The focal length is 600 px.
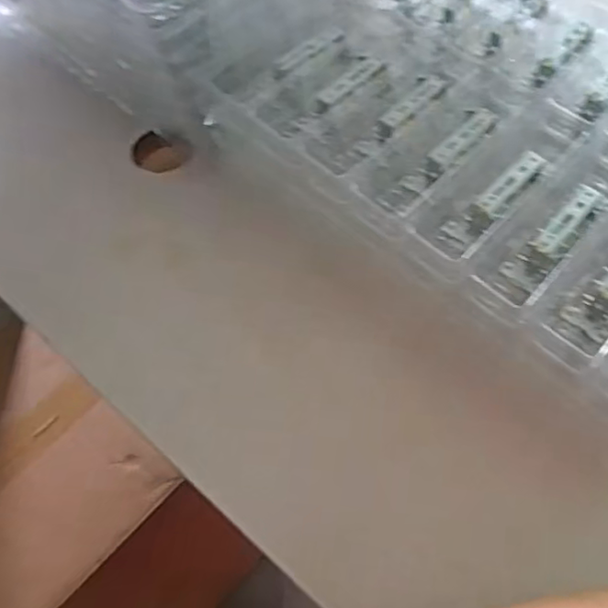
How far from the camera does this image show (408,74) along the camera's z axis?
0.495 meters

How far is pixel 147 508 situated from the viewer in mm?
744

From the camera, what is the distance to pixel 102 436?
780 millimetres

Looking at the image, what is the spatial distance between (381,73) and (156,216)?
23.1cm

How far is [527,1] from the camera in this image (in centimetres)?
52.2

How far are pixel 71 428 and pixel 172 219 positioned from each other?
0.360 meters

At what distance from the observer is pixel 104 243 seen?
554 millimetres

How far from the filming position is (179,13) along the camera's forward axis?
18.66 inches

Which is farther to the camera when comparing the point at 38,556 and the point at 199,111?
the point at 38,556

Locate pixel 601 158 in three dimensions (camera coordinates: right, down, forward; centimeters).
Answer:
(23.3, -11.4, 43.3)

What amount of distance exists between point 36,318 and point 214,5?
0.935 ft

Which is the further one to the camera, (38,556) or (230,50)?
(38,556)

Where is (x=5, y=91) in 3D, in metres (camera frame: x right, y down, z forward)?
(-0.328, -0.246, 0.766)

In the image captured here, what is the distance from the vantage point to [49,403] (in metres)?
0.809

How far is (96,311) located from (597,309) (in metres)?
0.389

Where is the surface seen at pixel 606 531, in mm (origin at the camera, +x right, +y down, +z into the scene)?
(209, 155, 384)

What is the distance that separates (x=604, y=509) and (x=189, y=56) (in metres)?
0.455

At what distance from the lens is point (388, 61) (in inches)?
19.48

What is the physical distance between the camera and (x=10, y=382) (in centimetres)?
84.8

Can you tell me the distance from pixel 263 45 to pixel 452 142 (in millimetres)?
211

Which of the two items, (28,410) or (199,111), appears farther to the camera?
(28,410)
